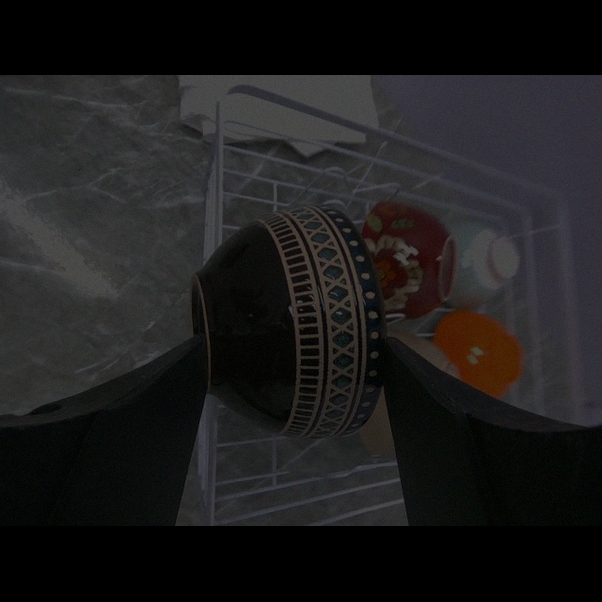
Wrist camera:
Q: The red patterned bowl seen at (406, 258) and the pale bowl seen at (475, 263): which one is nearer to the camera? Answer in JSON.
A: {"estimate": "red patterned bowl"}
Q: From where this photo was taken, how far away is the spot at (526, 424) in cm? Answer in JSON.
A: {"estimate_cm": 6.4}
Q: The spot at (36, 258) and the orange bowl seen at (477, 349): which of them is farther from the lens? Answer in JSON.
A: {"estimate": "orange bowl seen at (477, 349)"}
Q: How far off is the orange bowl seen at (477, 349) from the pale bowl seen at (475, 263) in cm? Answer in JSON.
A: {"estimate_cm": 9.6}
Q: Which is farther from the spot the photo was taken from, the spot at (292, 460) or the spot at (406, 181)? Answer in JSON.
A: {"estimate": "spot at (406, 181)"}
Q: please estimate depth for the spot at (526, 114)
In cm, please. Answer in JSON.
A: {"estimate_cm": 39.1}
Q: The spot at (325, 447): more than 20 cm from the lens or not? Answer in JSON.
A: {"estimate": true}
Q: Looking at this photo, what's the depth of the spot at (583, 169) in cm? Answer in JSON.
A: {"estimate_cm": 39.4}
